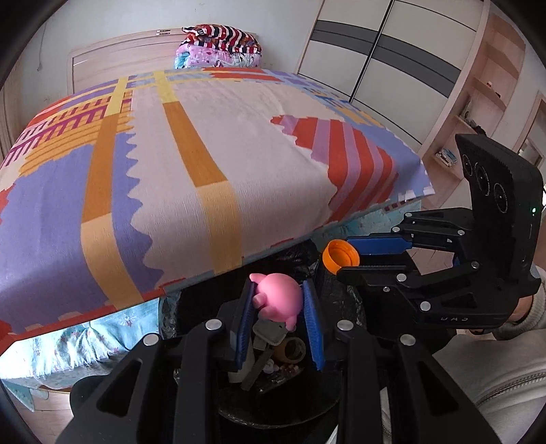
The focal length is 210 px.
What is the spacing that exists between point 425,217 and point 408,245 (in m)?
0.038

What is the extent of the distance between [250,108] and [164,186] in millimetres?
194

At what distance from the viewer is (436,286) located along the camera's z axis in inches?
4.05

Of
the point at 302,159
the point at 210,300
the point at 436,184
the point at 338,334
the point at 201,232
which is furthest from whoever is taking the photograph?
the point at 436,184

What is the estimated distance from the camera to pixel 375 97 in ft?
4.732

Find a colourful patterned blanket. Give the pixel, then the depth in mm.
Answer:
(204, 154), 166 mm

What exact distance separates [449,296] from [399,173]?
0.270 metres

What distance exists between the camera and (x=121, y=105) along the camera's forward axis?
197mm

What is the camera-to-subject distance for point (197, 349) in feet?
0.203

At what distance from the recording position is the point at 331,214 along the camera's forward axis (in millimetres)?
224

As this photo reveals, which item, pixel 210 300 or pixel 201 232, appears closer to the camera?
pixel 201 232

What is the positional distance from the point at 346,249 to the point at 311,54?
2.537 m

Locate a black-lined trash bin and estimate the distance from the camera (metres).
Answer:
(273, 413), 0.174 metres

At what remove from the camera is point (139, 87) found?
0.815 ft

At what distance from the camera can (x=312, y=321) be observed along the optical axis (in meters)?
0.086

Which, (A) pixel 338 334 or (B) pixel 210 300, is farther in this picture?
(B) pixel 210 300

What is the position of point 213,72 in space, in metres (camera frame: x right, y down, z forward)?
(-0.152, -0.378, 0.367)

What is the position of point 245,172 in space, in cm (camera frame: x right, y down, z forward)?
(-2.7, -5.0, 16.4)

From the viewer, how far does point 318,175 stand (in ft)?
0.632

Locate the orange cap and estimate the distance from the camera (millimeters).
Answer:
[341,256], 168 millimeters
